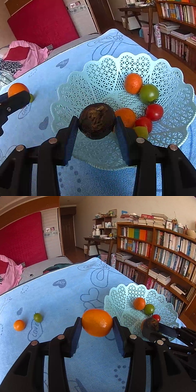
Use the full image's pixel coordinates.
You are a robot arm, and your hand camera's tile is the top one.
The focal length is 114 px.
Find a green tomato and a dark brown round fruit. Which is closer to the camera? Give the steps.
Green tomato: at (149, 93), depth: about 17.0 cm
Dark brown round fruit: at (96, 121), depth: about 10.8 cm
Depths: 10.8 < 17.0
Closer to the camera: dark brown round fruit
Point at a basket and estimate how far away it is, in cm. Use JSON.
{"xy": [97, 73], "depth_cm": 24.0}
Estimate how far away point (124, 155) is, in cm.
7.1
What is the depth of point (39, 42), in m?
2.794
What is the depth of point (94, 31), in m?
3.194
